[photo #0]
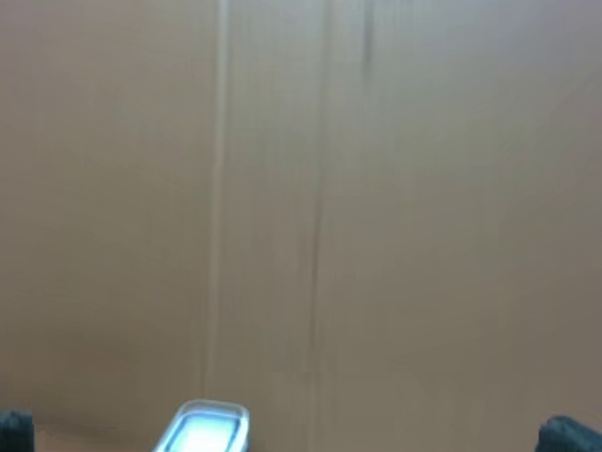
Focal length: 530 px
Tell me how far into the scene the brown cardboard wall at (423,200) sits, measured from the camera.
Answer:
62.2 centimeters
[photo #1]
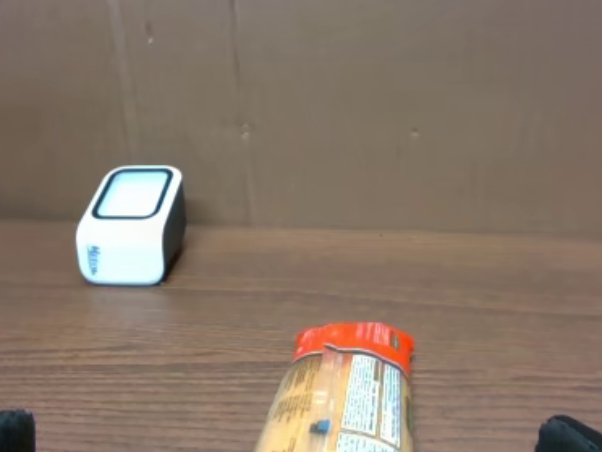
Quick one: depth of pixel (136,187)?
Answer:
55.3 centimeters
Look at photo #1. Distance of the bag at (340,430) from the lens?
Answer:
26.6 centimeters
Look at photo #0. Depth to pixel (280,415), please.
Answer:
67.5 centimeters
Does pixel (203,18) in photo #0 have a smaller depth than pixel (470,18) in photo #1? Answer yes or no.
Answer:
No
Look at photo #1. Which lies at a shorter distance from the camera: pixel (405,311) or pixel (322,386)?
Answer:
Pixel (322,386)
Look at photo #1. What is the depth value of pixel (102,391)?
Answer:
37.8 centimeters
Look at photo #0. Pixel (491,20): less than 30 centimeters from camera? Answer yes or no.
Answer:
No
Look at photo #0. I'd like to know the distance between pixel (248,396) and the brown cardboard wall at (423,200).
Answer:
34.0 centimeters
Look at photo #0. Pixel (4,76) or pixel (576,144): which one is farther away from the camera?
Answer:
Pixel (4,76)
